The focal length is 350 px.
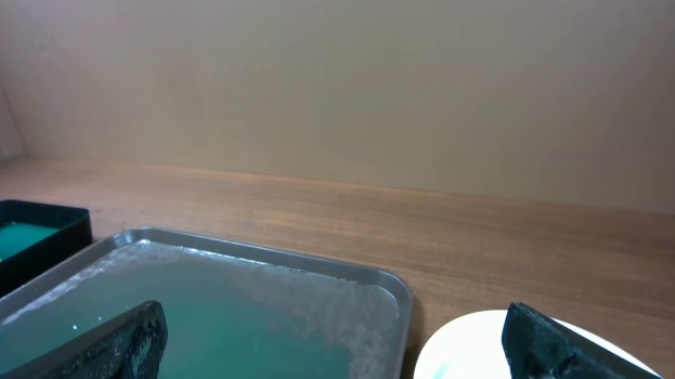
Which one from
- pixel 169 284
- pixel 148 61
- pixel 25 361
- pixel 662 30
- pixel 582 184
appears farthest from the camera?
pixel 148 61

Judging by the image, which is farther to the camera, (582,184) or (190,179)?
(190,179)

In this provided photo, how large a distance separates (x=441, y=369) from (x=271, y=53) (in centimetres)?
52.6

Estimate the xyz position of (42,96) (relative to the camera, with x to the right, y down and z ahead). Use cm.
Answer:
(-66.3, -20.8, 77.7)

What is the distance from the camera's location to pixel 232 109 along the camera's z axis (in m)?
0.66

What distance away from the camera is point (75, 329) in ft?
1.10

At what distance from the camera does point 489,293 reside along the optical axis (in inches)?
14.88

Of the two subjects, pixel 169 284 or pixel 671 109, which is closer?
pixel 169 284

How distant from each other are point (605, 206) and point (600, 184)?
0.04m

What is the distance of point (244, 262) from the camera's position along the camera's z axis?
0.43 meters

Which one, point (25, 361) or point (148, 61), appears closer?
point (25, 361)

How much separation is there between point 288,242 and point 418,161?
26.7cm

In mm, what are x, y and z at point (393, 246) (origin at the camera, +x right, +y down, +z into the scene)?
(74, 75, 464)

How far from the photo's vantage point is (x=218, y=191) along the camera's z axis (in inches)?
24.99

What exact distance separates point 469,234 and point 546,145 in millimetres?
195

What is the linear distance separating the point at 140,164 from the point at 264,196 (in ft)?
1.19

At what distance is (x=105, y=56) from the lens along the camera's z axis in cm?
68.9

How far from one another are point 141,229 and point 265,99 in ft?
0.98

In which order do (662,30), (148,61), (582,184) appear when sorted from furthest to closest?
(148,61) → (582,184) → (662,30)

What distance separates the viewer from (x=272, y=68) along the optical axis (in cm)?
60.5

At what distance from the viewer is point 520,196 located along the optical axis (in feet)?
1.90

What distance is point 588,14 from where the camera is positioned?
45.6cm

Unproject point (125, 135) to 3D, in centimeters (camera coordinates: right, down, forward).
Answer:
(-46.3, -11.7, 75.9)
